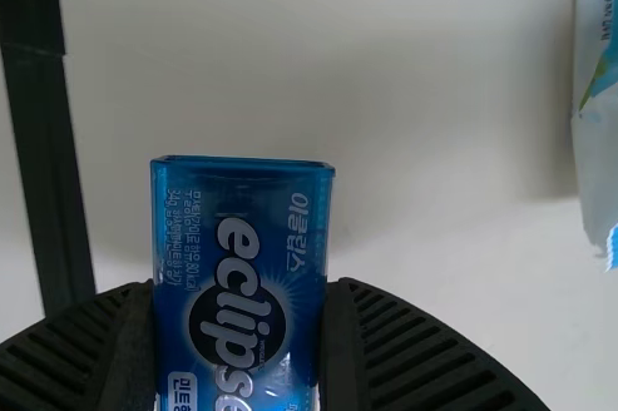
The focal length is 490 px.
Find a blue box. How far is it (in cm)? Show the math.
Pixel: (240, 224)
Endpoints: (154, 316), (319, 322)
Size in the image = sqrt((319 - 154)^2 + (322 - 316)^2) = 165 px
Real size: about 3.6 cm
Depth = focal length * real size / size in the image = 490 * 3.6 / 165 = 10.7 cm
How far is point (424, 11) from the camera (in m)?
0.15
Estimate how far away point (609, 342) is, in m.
0.17
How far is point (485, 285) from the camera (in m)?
0.17
